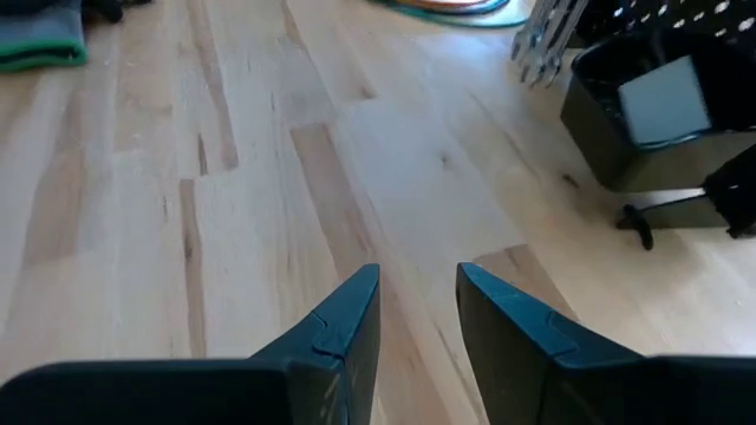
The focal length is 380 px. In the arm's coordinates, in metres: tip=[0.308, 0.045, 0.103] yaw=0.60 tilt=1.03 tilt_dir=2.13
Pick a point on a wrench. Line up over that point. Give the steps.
Wrench: pixel (536, 24)
Spot straight below the gripper: (391, 386)
Gap right in the picture ≈ 0.113 m
Gap up in the picture ≈ 0.256 m
Picture right, in the arm's axes = (cos(yaw), sin(yaw)) = (cos(0.60), sin(0.60)) = (0.825, 0.565)
Picture up, in the arm's axes = (-sin(yaw), cos(yaw)) = (-0.565, 0.825)
Move = gap right * picture right + gap up * picture up = 0.113 * (0.825, 0.565) + 0.256 * (-0.565, 0.825) = (-0.051, 0.275) m
Goal = tip + move = (0.308, 0.045) + (-0.051, 0.275) = (0.257, 0.320) m
Distance to move = sqrt((-0.051)^2 + 0.275^2) = 0.280 m
Already lined up (within 0.02 m)? 0.280 >= 0.02, so no
